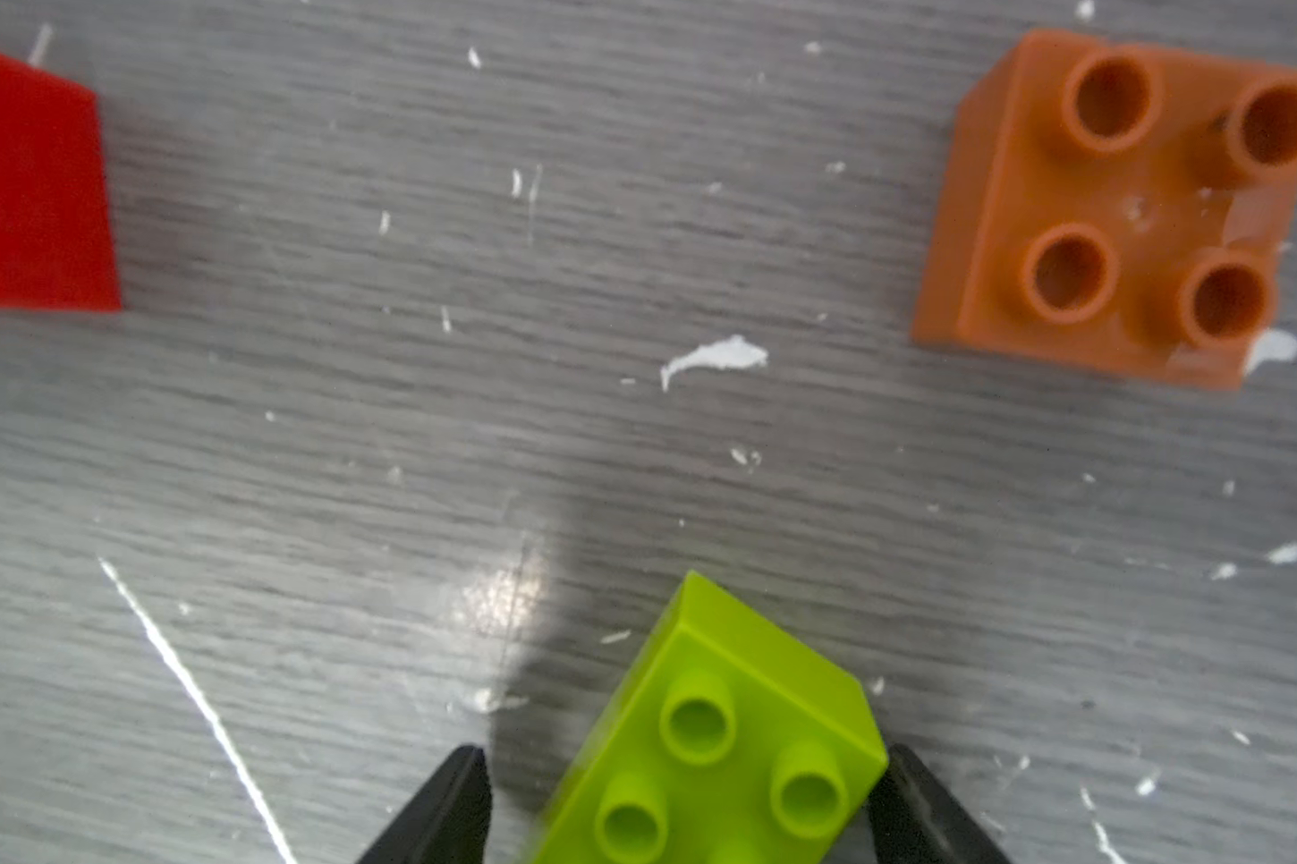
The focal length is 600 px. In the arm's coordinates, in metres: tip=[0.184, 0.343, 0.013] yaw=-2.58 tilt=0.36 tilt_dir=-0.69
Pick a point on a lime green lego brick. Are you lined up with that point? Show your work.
Lime green lego brick: pixel (731, 764)
Spot straight below the gripper: (694, 774)
Gap right in the image ≈ 0.007 m
Gap up in the image ≈ 0.012 m
Image right, in the arm's axes = (cos(yaw), sin(yaw)) = (cos(-2.58), sin(-2.58)) = (-0.846, -0.533)
Image up, in the arm's axes = (-sin(yaw), cos(yaw)) = (0.533, -0.846)
Move = gap right × image right + gap up × image up = 0.007 × (-0.846, -0.533) + 0.012 × (0.533, -0.846) = (0.000, -0.014) m
Goal = tip + move = (0.184, 0.343) + (0.000, -0.014) = (0.184, 0.329) m
Length of the move = √(0.000² + (-0.014)²) = 0.014 m
Lined up (within 0.02 m)? 0.014 < 0.02, so yes
